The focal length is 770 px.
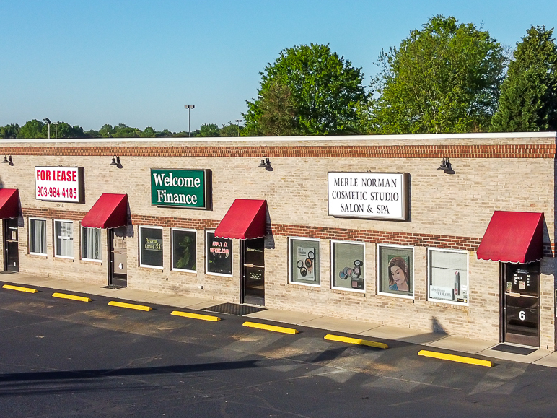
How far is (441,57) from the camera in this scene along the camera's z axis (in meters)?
71.5

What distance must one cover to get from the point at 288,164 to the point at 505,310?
25.9 ft

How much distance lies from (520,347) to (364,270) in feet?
16.4

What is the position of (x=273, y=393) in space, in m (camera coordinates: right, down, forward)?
(-0.08, 3.79, 16.01)

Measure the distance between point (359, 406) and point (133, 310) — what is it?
1169 cm

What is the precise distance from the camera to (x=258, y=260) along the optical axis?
24.8 m

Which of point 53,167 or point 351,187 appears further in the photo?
point 53,167

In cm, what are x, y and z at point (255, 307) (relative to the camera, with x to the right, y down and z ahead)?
(-73, 311, 2464)

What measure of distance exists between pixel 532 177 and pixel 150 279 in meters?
14.4

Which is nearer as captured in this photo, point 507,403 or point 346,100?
point 507,403

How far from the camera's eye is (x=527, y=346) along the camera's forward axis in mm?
19196

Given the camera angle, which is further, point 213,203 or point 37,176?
point 37,176

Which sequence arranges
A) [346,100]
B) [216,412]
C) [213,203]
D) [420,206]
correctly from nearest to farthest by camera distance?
[216,412]
[420,206]
[213,203]
[346,100]

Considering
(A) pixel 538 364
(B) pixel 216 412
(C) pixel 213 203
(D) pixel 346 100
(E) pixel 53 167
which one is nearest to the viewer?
(B) pixel 216 412

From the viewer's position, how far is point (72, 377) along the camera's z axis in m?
17.5

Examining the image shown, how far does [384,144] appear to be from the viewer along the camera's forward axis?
843 inches

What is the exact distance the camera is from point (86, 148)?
2947 cm

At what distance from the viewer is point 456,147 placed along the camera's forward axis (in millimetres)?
20120

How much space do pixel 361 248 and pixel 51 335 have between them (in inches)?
353

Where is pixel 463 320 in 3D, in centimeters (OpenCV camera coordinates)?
(492, 295, 2031)

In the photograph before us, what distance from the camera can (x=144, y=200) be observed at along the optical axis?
91.2 ft

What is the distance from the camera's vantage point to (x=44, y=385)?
16.9 meters

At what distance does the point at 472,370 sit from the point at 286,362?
4368 millimetres
